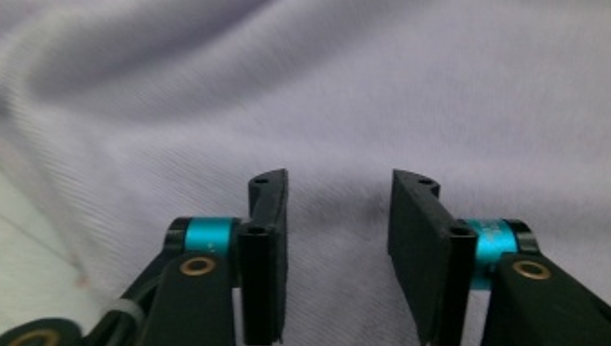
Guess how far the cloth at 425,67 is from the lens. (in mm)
Around 150 millimetres.
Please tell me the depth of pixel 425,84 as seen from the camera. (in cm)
Estimated at 14.6 centimetres.
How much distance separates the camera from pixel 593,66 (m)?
The camera is 0.152 metres from pixel 593,66.
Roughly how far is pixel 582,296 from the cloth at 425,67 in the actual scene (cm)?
Just about 10.5 centimetres.
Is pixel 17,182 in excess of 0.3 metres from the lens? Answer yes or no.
no
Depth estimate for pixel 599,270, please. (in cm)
Estimated at 11.3 centimetres.
